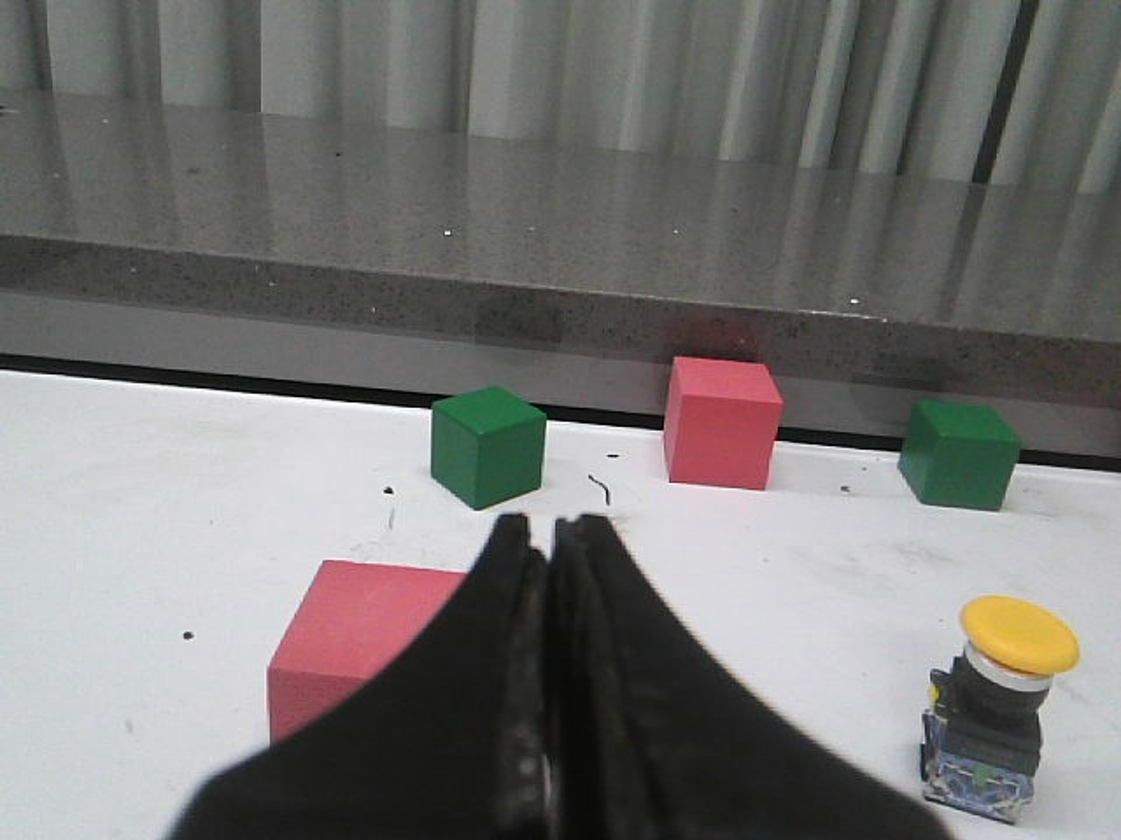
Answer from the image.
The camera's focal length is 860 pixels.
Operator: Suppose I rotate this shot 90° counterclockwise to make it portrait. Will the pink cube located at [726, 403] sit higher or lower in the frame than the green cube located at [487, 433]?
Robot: higher
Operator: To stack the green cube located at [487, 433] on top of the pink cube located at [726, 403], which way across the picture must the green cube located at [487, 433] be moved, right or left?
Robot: right
